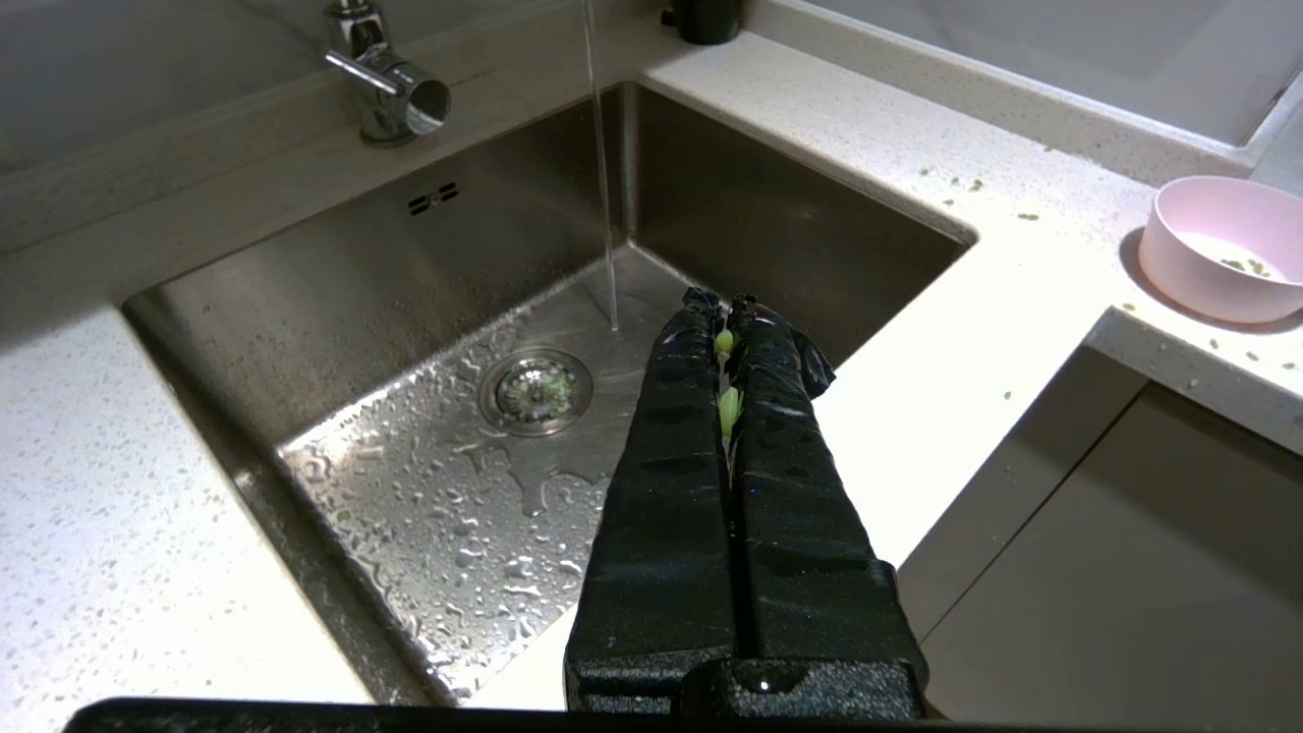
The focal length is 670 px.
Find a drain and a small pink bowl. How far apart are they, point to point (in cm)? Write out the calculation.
Drain: at (535, 388), depth ≈ 69.6 cm
Small pink bowl: at (1224, 230), depth ≈ 49.4 cm
Difference in the image plane ≈ 56.4 cm
Depth difference = 69.6 - 49.4 = 20.2 cm
Distance = sqrt(difference in the image plane^2 + depth difference^2) = sqrt(56.4^2 + 20.2^2) = 59.9 cm
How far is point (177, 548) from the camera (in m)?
0.344
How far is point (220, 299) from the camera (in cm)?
51.8
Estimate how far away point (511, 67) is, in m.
0.686
